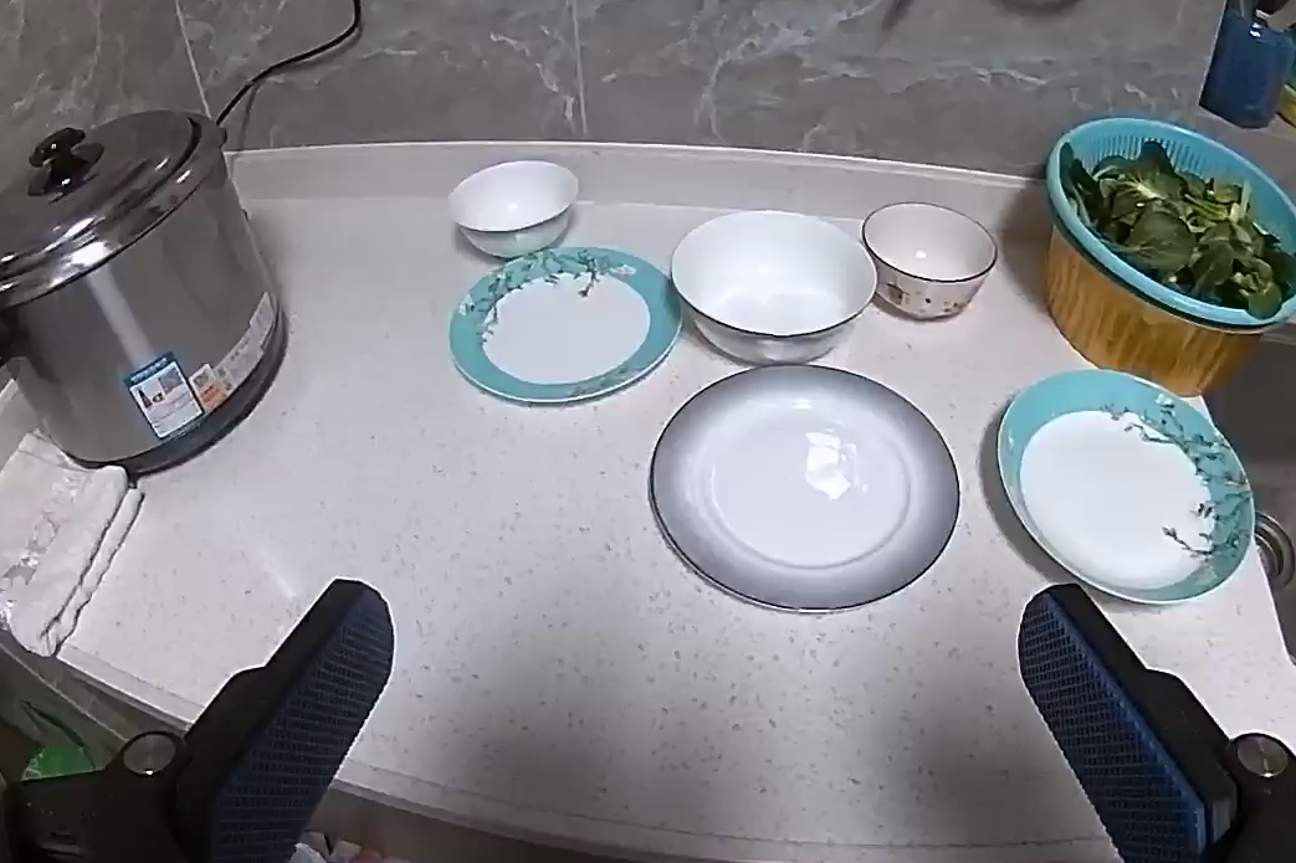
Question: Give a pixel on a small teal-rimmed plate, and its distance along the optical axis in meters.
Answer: (563, 325), 0.63 metres

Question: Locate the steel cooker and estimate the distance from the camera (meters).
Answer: (126, 292), 0.41 metres

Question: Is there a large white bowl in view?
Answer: Yes

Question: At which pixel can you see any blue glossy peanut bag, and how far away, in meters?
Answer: Not visible

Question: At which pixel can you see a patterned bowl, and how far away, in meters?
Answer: (930, 257), 0.69 metres

